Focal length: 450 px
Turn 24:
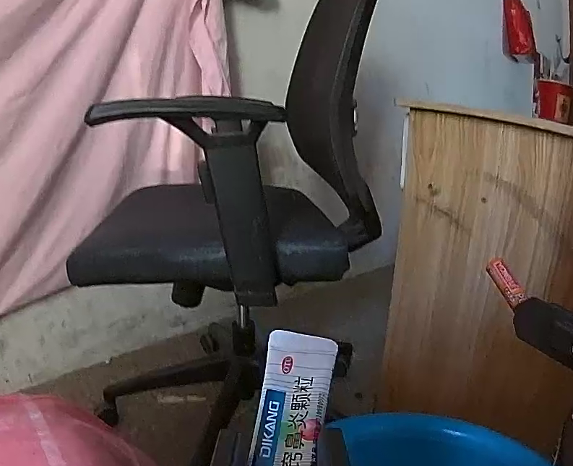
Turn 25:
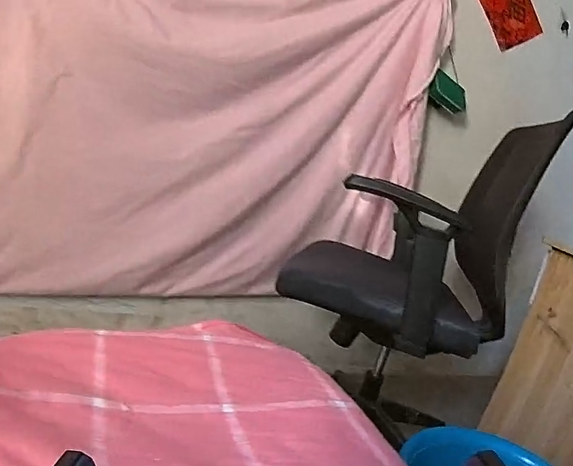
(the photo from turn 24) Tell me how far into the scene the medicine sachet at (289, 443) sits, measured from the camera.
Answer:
~3.9 inches.
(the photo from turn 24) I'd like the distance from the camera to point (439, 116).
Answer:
~24.1 inches.
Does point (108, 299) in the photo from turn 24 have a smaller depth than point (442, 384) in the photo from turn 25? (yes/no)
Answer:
Yes.
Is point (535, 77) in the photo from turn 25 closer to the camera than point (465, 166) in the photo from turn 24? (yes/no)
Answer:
No.
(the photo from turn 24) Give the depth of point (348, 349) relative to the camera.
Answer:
~43.7 inches.
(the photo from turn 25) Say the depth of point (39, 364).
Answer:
~12.2 inches.
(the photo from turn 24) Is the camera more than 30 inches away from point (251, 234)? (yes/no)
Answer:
No.
